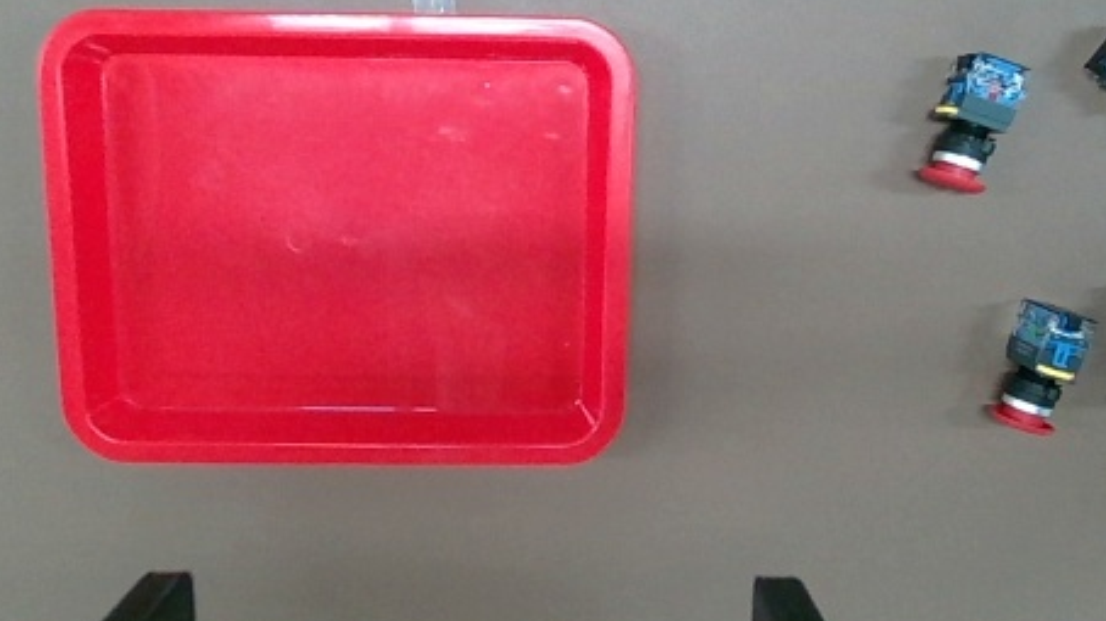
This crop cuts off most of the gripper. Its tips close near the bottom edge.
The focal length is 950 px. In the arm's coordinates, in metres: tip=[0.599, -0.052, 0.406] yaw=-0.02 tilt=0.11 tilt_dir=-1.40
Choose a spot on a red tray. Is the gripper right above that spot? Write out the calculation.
Red tray: pixel (342, 230)
Spot straight below the gripper: (503, 207)
Error right in the image ≈ -0.097 m
Error up in the image ≈ -0.011 m
Image right, in the arm's axes = (cos(yaw), sin(yaw)) = (cos(-0.02), sin(-0.02)) = (1.000, -0.020)
Image up, in the arm's axes = (-sin(yaw), cos(yaw)) = (0.020, 1.000)
Move = error right · image right + error up · image up = -0.097 · (1.000, -0.020) + (-0.011) · (0.020, 1.000) = (-0.097, -0.009) m
New position = tip + move = (0.599, -0.052) + (-0.097, -0.009) = (0.502, -0.061) m
Length of the move = √((-0.097)² + (-0.009)²) = 0.097 m
Lined up (within 0.02 m)? 0.097 ≥ 0.02, so no
